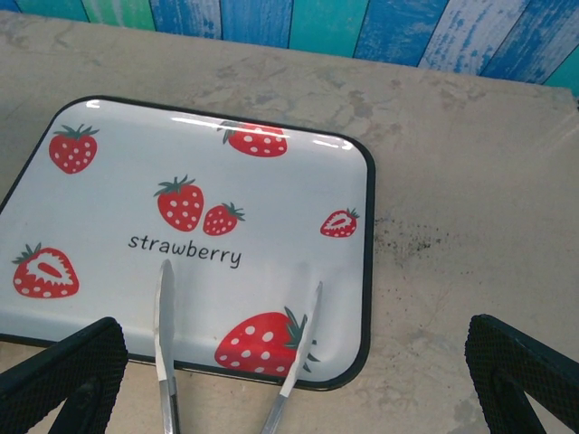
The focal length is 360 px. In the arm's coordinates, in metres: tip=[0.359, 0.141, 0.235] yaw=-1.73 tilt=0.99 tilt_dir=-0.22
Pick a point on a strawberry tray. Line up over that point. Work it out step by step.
Strawberry tray: at (99, 209)
Going straight down, the gripper lands at: (273, 383)
Error right in the image ≈ -0.178 m
Error up in the image ≈ 0.157 m
Image right, in the arm's axes = (cos(yaw), sin(yaw)) = (cos(-1.73), sin(-1.73)) = (-0.159, -0.987)
Image up, in the arm's axes = (-sin(yaw), cos(yaw)) = (0.987, -0.159)
Move = error right * image right + error up * image up = -0.178 * (-0.159, -0.987) + 0.157 * (0.987, -0.159) = (0.183, 0.151) m
Goal = tip + move = (0.359, 0.141) + (0.183, 0.151) = (0.542, 0.292) m
Distance to move = sqrt(0.183^2 + 0.151^2) = 0.237 m
Lined up before the move (within 0.02 m)? 0.237 >= 0.02, so no
